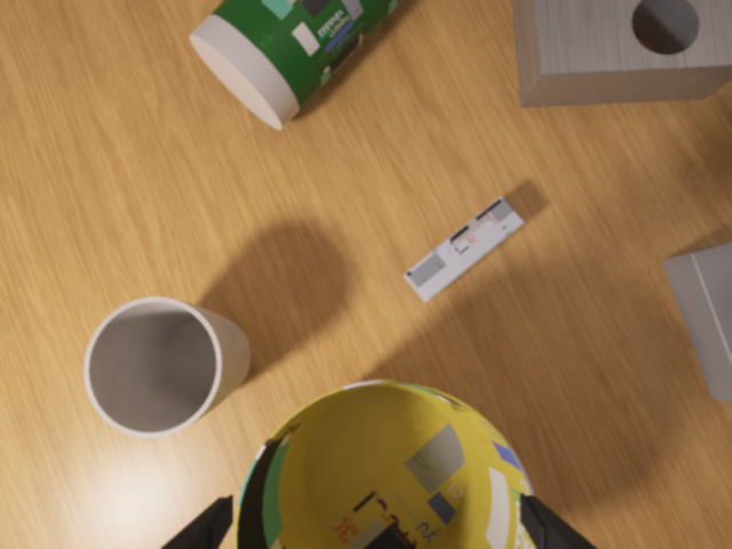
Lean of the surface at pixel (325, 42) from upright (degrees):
30
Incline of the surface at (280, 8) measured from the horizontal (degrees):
13
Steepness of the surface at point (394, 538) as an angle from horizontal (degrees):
0
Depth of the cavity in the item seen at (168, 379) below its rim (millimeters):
69
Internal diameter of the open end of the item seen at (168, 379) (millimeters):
59
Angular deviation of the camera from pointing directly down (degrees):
7
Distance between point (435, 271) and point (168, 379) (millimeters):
169
